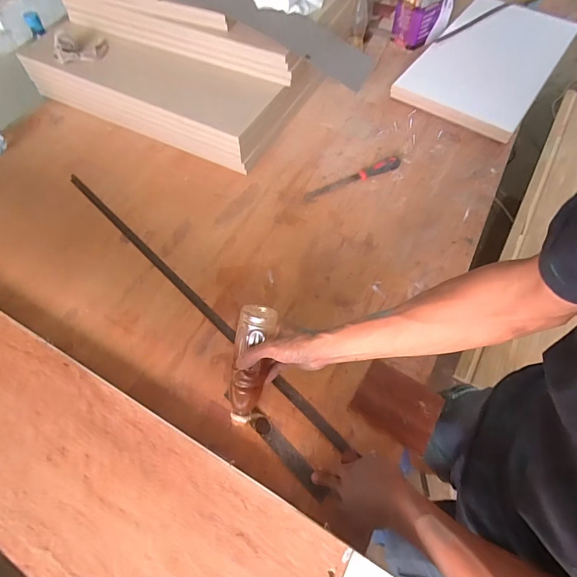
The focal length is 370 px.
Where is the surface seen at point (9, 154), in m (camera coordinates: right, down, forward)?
(-0.715, -0.343, 0.944)

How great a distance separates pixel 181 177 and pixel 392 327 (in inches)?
26.89

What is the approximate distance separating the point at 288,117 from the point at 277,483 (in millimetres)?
819

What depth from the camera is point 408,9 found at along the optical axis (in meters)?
1.06

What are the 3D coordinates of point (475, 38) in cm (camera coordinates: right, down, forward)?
(56.3, -75.2, 110.8)

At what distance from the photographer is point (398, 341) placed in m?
0.47

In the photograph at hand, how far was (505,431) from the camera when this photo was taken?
17.76 inches

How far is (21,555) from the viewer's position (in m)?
0.35

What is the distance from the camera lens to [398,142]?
0.96 meters

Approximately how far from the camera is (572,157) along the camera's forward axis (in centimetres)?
136.5

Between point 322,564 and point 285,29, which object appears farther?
point 285,29

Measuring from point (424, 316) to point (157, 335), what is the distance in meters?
0.49

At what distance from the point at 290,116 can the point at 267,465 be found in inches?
31.44

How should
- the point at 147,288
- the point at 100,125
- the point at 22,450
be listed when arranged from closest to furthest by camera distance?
1. the point at 22,450
2. the point at 147,288
3. the point at 100,125

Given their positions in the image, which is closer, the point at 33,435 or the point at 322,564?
the point at 322,564

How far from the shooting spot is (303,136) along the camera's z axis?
3.162 ft

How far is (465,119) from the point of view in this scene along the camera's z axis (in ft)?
3.20

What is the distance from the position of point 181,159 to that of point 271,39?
1.156 ft

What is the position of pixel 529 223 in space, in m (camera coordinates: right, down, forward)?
(0.784, -0.211, 1.202)

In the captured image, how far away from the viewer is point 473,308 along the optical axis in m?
0.41

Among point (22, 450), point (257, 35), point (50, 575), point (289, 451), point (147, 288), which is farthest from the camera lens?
point (257, 35)

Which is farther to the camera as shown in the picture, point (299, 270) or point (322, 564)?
point (299, 270)

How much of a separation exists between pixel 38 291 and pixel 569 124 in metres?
1.79
